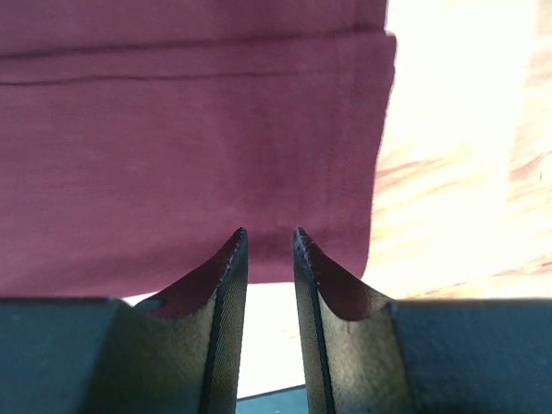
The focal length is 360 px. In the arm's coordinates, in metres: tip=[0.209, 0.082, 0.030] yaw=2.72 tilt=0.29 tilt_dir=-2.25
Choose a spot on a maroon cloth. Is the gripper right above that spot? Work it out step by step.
Maroon cloth: pixel (167, 108)
Going straight down, the gripper lands at: (268, 213)
Error right in the image ≈ -0.037 m
Error up in the image ≈ 0.050 m
Image right, in the arm's axes = (cos(yaw), sin(yaw)) = (cos(2.72), sin(2.72)) = (-0.912, 0.409)
Image up, in the arm's axes = (-sin(yaw), cos(yaw)) = (-0.409, -0.912)
Move = error right * image right + error up * image up = -0.037 * (-0.912, 0.409) + 0.050 * (-0.409, -0.912) = (0.013, -0.061) m
New position = tip + move = (0.209, 0.082) + (0.013, -0.061) = (0.222, 0.021) m
Distance to move = sqrt(0.013^2 + (-0.061)^2) = 0.062 m
Lined up (within 0.02 m)? 0.062 >= 0.02, so no
